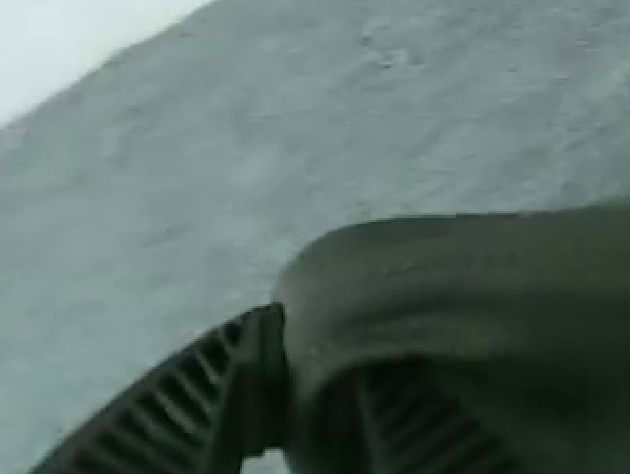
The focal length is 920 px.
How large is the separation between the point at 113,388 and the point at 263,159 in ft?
0.38

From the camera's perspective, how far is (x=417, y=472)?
0.10 m

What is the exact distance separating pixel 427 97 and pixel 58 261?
0.19 meters

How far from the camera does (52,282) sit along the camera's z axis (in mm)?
442

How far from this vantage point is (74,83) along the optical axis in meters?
0.50

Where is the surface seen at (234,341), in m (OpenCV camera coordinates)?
(-0.011, 0.014, 0.128)

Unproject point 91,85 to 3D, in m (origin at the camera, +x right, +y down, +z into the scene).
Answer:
(-0.119, -0.081, 0.492)

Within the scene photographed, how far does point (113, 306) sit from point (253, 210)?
7.6 centimetres

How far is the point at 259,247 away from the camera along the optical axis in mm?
394

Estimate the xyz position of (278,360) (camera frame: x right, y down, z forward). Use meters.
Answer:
(-0.005, 0.016, 0.126)

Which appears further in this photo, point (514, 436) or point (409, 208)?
point (409, 208)

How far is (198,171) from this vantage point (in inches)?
16.91

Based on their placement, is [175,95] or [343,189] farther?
[175,95]

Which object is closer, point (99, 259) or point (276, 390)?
point (276, 390)

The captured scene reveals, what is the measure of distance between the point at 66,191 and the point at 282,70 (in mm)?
125

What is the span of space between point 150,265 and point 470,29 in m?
0.17

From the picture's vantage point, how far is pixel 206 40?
1.532 ft

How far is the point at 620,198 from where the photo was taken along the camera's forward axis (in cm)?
32.6

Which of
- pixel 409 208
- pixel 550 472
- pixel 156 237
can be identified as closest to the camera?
pixel 550 472

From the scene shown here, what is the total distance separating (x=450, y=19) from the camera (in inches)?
15.68

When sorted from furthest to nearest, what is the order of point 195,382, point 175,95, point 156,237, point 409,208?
point 175,95
point 156,237
point 409,208
point 195,382

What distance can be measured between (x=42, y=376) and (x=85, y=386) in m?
0.03

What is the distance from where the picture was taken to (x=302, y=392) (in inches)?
4.83
